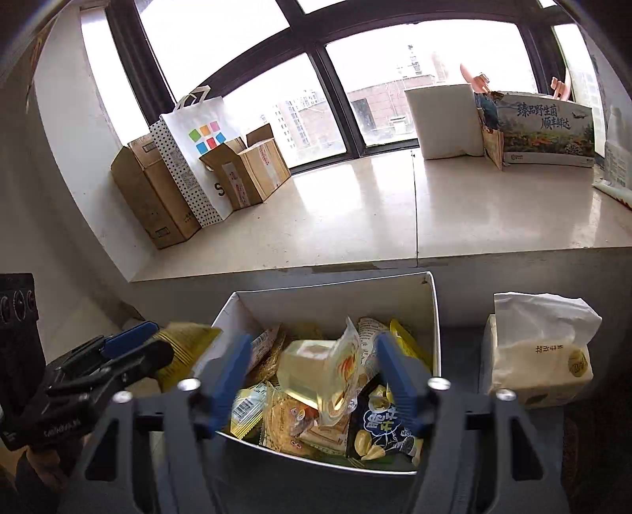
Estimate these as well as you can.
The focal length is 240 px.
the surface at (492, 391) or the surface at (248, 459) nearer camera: the surface at (492, 391)
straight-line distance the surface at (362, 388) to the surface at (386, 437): 6.0 centimetres
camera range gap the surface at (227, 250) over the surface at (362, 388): 27.0 centimetres
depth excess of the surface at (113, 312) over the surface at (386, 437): 80.0 centimetres
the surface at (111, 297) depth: 100.1 centimetres
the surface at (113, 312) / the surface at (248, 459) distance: 122.8 centimetres
